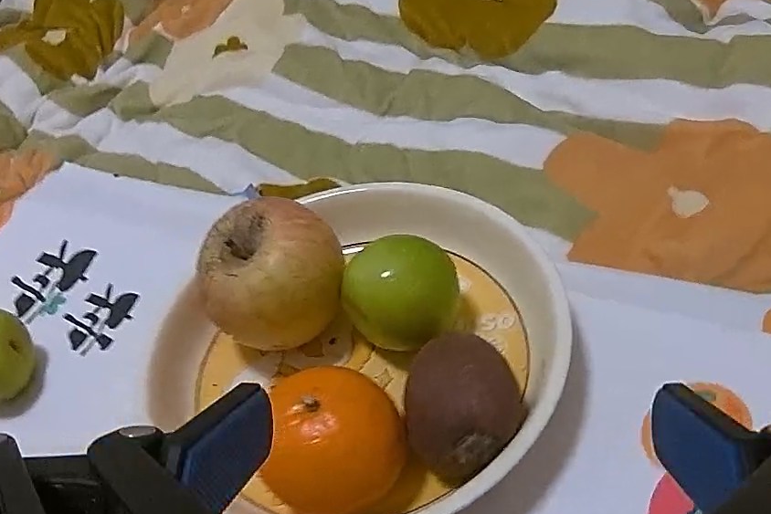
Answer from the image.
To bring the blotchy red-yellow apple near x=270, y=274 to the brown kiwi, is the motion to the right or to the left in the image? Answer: right
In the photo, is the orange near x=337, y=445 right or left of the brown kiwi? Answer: left
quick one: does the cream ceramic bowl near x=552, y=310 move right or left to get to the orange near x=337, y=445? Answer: left
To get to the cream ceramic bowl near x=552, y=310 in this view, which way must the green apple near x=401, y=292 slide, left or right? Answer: right
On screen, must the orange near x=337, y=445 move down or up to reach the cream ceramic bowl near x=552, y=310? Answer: up
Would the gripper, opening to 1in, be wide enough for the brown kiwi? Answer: nope
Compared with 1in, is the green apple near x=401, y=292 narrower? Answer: nope
